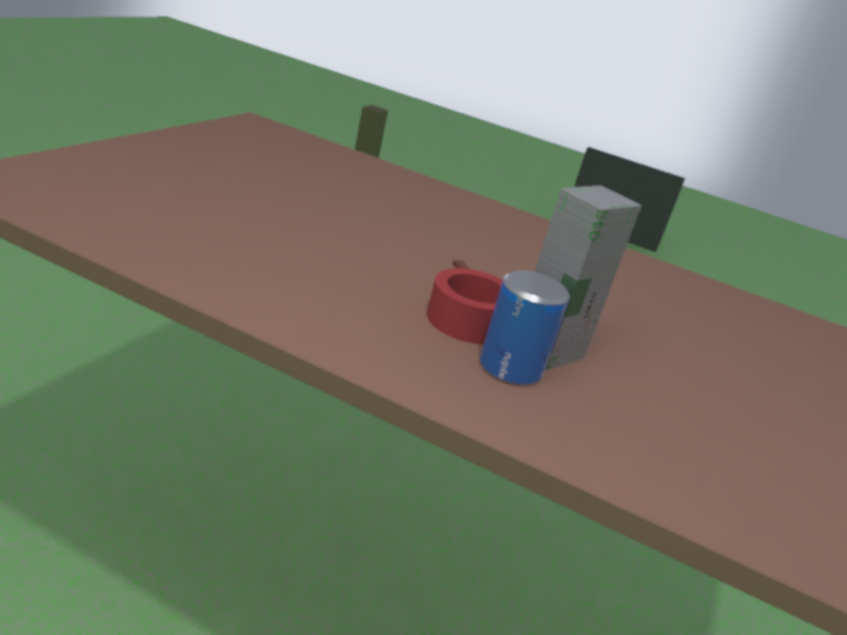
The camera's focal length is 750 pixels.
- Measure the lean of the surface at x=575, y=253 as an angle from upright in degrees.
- 0 degrees
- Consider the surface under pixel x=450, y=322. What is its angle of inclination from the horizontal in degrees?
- 90 degrees
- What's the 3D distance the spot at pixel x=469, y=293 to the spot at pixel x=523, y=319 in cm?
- 18.3 cm
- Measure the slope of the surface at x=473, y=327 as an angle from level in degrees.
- 90 degrees
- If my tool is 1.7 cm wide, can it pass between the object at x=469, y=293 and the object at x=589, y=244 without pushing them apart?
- no
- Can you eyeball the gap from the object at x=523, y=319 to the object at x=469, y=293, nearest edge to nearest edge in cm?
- 1.5 cm
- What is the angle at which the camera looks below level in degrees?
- 27 degrees
